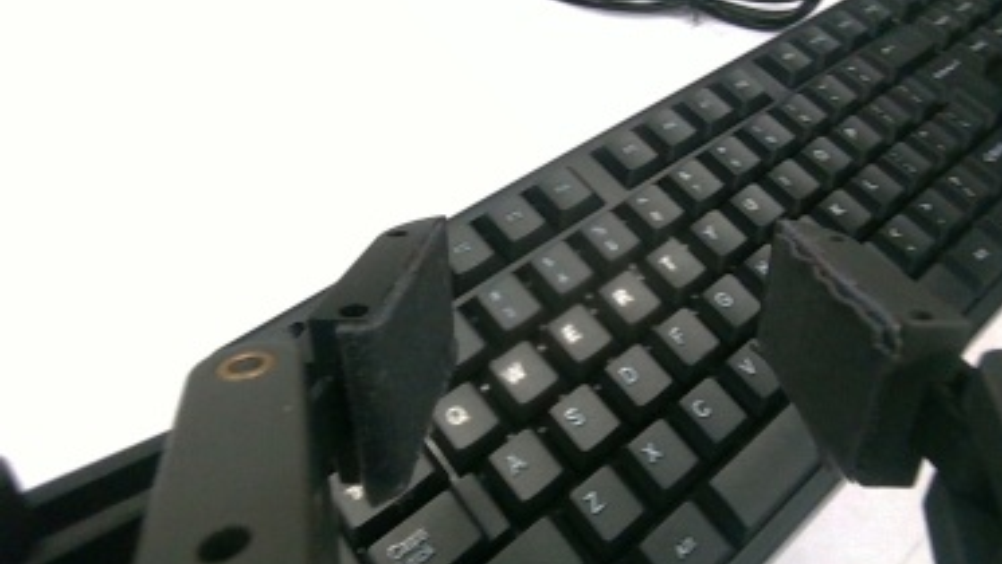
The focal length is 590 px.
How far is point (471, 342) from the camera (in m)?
0.153
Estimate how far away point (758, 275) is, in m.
0.173
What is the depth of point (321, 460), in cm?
6.5
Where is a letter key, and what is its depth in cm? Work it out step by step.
Position in the image: (578, 339)
Edge pixels: (563, 315), (596, 354)
Apparent size = √((596 - 563)² + (354 - 315)²) = 51 px
Physical size ≈ 1.4 cm
Distance = focal length · physical size / apparent size = 590 · 1.4 / 51 = 16.2 cm
